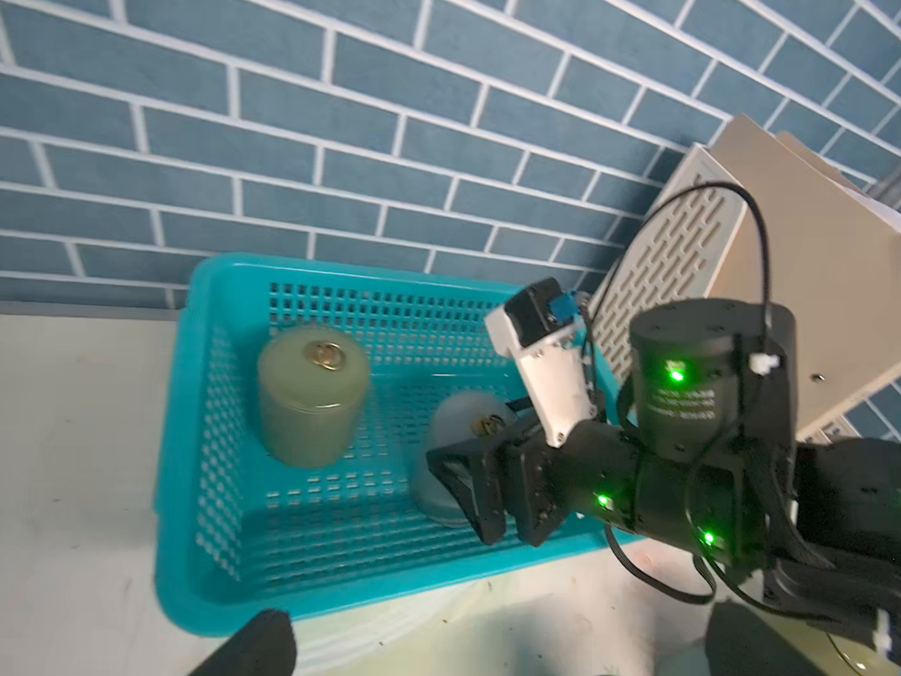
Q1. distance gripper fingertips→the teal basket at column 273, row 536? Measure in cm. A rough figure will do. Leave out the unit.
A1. 30

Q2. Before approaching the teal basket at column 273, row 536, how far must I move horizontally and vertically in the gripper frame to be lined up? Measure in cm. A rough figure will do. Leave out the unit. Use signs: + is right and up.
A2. (-17, -17)

